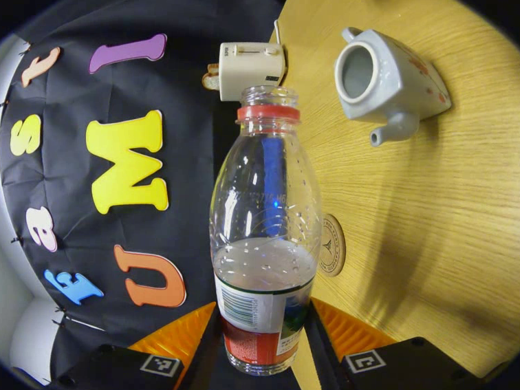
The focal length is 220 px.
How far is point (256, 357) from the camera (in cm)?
11.5
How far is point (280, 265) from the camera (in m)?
0.100
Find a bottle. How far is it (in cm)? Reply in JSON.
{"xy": [267, 195], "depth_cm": 9.7}
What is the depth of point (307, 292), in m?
0.114
